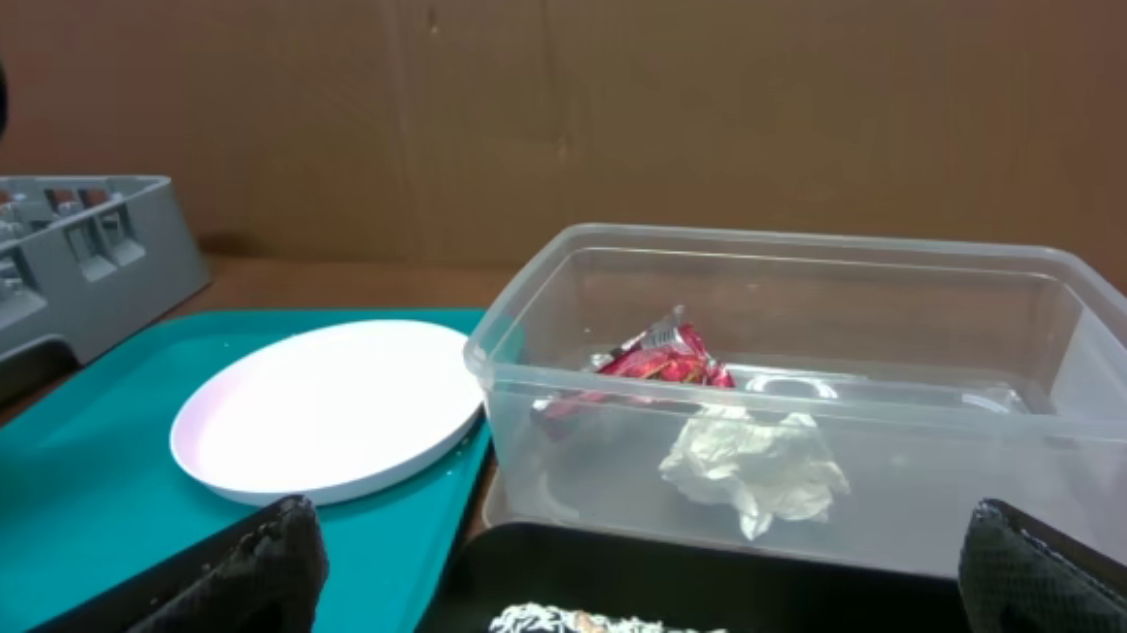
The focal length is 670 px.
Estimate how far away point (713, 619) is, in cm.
27.8
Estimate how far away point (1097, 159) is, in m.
0.54
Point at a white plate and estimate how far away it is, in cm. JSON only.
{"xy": [345, 405], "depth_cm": 43.3}
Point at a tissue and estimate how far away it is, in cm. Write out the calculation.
Location: (748, 464)
Edge pixels: (695, 419), (827, 510)
Apparent size = sqrt((827 - 695)^2 + (510 - 419)^2) = 160 px
Real size ≈ 7.4 cm
Depth = focal length * real size / apparent size = 670 * 7.4 / 160 = 31.0 cm
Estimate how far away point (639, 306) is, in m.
0.46
